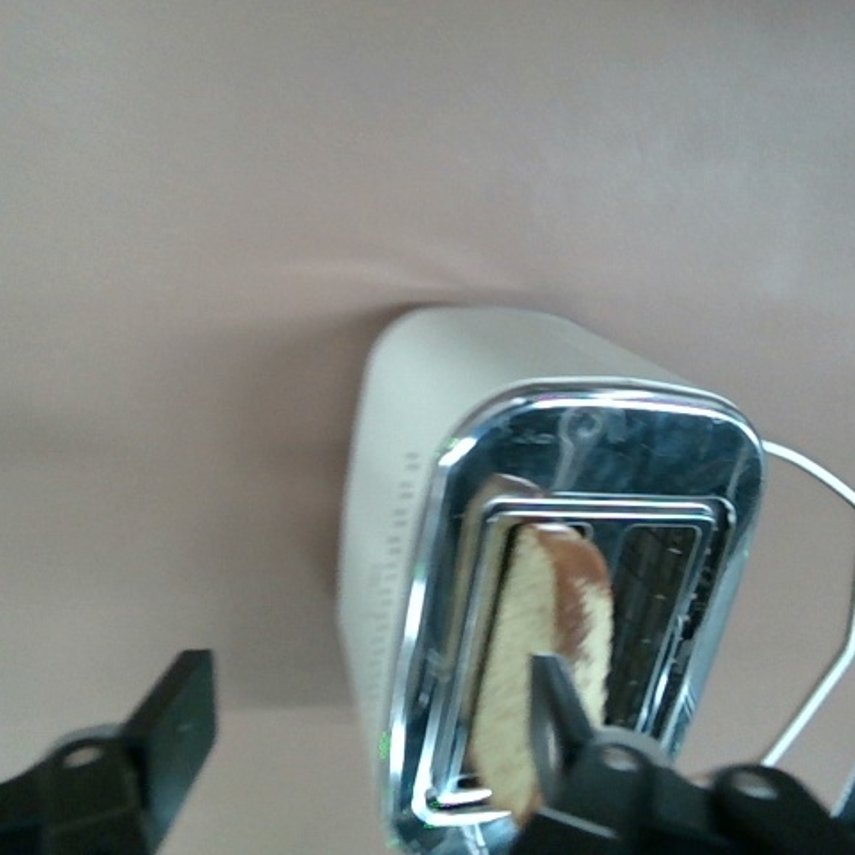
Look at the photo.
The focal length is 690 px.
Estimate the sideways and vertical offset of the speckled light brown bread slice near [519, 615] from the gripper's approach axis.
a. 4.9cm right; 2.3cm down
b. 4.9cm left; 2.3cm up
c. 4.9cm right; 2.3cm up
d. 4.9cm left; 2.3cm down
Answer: a. 4.9cm right; 2.3cm down
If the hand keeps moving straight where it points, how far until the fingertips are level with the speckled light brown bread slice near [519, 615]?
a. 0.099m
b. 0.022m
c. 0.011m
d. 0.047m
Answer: a. 0.099m
